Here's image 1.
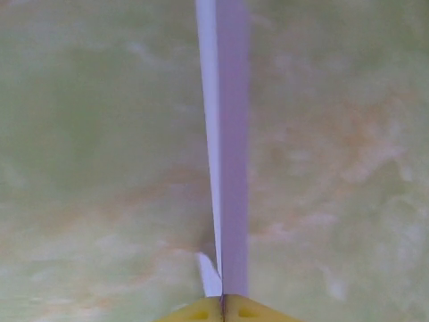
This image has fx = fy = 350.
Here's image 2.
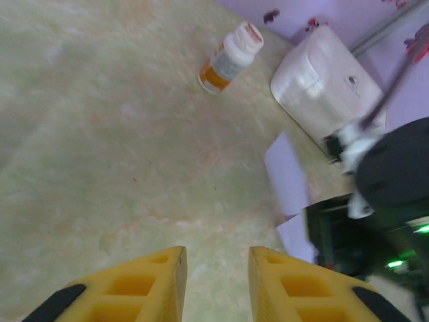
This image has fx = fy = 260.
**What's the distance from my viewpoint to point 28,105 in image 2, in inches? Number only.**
10.0

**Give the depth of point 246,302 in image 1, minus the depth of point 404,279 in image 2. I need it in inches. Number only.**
-3.4

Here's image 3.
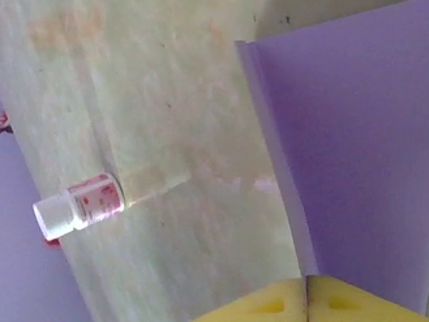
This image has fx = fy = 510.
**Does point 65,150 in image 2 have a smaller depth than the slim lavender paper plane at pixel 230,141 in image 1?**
Nope

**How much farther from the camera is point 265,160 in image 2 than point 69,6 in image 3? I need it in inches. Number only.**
4.1

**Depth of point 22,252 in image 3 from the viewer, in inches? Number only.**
28.8

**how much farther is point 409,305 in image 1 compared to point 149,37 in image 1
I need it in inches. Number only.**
2.8

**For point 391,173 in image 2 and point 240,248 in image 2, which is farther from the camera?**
point 240,248 in image 2

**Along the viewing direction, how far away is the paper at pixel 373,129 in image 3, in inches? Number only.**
4.7

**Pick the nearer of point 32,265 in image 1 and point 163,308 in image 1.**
point 32,265 in image 1

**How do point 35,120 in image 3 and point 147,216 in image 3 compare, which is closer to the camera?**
point 147,216 in image 3

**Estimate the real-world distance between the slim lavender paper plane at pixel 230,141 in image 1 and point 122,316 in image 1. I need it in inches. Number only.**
4.0

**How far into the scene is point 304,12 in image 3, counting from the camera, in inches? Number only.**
5.5

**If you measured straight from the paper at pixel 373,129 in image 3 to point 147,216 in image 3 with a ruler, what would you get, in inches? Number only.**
9.2

